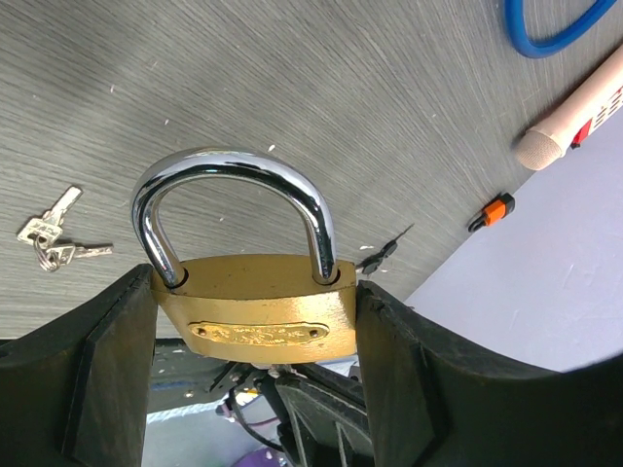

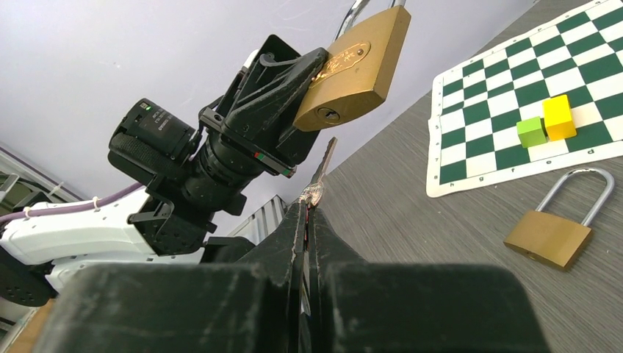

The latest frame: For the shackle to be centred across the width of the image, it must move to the left.
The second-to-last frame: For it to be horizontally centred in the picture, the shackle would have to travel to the right.
